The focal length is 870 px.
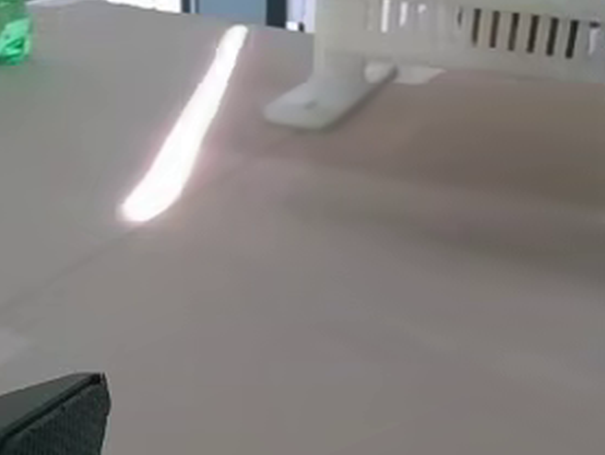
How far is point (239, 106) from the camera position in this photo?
1.848ft

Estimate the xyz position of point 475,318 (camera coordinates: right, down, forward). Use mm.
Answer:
(66, 35, 324)

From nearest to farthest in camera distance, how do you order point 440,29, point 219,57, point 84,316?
point 84,316, point 440,29, point 219,57

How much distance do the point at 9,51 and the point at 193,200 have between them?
0.301m

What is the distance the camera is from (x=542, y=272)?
36.3cm

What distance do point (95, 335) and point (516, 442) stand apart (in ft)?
0.503

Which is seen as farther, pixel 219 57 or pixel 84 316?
pixel 219 57

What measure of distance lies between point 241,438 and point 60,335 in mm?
92

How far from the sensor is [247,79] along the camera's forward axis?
621mm

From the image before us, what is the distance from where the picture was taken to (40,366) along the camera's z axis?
0.293 m

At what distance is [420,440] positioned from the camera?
0.838 ft

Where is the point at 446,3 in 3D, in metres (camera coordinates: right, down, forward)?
(0.071, -0.108, 0.434)

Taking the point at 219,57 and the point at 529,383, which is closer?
the point at 529,383

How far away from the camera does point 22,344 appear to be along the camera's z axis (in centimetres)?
30.6

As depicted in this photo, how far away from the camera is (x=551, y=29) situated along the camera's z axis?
1.378 feet

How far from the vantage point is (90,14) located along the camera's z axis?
819 mm

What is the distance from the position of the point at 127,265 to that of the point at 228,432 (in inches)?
4.87

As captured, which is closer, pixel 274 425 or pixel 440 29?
pixel 274 425

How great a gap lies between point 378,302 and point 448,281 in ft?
0.122

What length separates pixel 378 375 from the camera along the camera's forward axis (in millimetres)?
288

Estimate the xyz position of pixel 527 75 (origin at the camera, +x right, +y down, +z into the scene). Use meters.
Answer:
(0.113, -0.075, 0.440)

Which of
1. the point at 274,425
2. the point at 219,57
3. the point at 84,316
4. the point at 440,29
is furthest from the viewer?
the point at 219,57

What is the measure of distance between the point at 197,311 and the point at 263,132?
0.698ft
